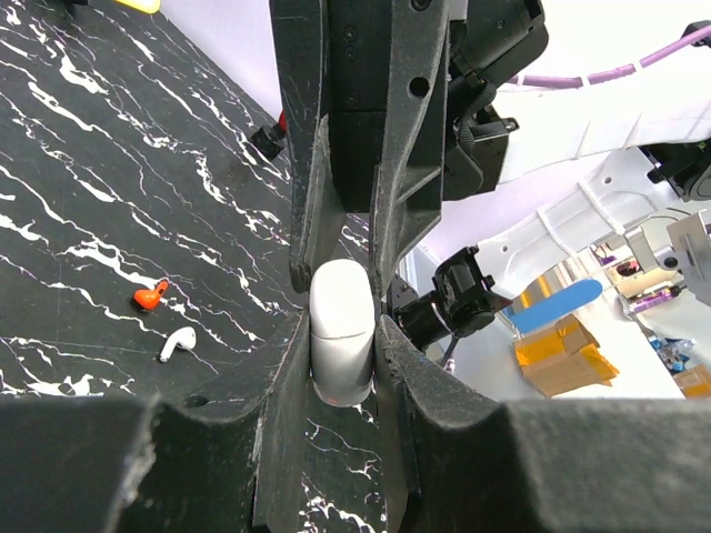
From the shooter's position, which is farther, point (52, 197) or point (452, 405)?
point (52, 197)

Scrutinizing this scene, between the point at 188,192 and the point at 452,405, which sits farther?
the point at 188,192

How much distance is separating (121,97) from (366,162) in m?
0.326

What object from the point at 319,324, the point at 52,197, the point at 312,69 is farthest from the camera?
the point at 52,197

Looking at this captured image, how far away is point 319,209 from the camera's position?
0.166 meters

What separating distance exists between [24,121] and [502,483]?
401 mm

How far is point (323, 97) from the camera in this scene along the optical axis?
0.178 m

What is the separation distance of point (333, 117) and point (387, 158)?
5.2 cm

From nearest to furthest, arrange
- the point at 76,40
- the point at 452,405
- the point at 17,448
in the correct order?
the point at 17,448 < the point at 452,405 < the point at 76,40

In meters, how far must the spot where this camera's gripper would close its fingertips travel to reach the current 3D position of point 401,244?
0.050

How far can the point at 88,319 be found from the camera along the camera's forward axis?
0.905ft

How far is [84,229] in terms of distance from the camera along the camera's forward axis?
12.15 inches

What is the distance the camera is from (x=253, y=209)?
0.481m

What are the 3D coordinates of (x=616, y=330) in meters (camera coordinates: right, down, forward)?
(1.554, 0.352, 2.495)

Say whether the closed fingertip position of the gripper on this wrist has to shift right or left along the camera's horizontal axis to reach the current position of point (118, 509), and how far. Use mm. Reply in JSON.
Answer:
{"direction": "left", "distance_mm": 17}

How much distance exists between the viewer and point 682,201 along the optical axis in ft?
1.311

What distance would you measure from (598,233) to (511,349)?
1.827 ft

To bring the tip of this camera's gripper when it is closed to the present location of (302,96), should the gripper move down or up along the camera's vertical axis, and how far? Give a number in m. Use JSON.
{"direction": "up", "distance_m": 0.088}

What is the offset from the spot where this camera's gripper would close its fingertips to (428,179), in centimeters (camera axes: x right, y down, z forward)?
(3.7, -5.8, 4.1)

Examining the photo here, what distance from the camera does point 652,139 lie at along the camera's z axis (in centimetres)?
34.2

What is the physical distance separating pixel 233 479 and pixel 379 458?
0.396 meters

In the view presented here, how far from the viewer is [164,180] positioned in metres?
0.399

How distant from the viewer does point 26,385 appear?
23.2cm

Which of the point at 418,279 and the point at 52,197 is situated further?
the point at 418,279

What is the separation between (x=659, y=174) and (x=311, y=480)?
402 mm

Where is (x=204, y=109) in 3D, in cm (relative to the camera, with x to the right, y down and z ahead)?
(-16.9, -19.0, 51.4)

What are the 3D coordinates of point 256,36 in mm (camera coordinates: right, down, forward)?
(-128, -327, 604)
